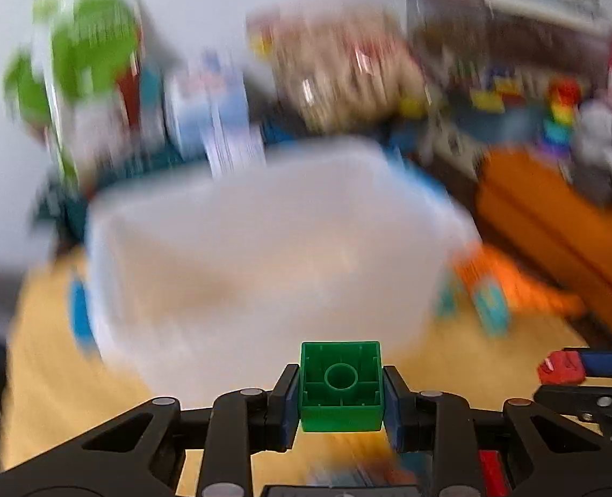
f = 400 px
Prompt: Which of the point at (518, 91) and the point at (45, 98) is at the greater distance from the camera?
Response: The point at (518, 91).

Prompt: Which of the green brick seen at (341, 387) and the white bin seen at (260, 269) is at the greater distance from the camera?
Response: The white bin.

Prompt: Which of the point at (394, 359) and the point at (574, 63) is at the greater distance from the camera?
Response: The point at (574, 63).

